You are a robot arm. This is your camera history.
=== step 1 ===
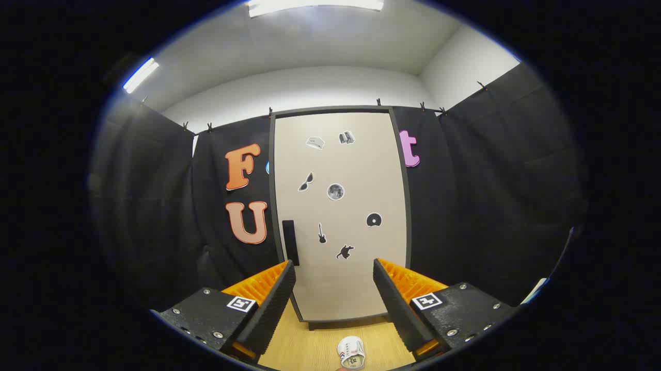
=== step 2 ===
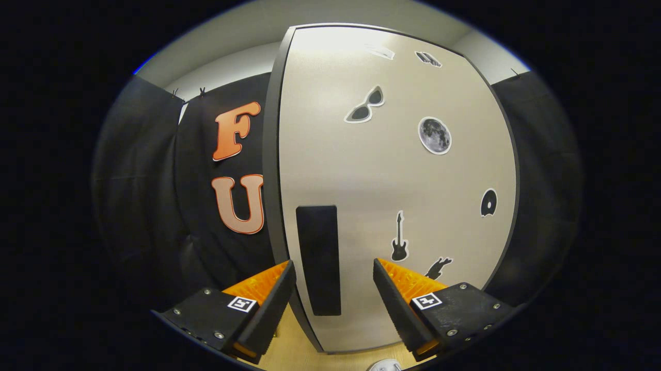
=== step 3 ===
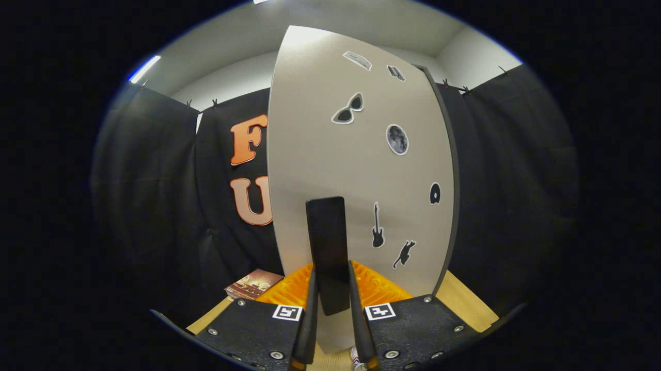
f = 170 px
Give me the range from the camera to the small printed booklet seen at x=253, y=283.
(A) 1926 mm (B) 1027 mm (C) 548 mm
C
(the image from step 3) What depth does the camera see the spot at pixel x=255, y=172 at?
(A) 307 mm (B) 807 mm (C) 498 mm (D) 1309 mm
B
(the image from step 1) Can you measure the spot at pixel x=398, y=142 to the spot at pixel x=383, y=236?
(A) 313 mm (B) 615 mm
A
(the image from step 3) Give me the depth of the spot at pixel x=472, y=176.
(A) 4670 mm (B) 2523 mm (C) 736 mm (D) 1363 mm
C
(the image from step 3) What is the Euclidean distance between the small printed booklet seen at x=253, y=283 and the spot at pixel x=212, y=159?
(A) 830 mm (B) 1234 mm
A
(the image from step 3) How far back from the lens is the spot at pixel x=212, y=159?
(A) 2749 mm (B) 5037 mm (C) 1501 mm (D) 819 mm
D
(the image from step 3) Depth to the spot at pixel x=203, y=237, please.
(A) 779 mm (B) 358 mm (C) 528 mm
A
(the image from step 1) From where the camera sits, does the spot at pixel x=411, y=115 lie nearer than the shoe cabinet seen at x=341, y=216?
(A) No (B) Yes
A
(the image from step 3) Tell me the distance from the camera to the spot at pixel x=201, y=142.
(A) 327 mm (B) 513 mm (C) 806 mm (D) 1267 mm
C
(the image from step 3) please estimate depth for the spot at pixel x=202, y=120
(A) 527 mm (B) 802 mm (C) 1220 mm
B
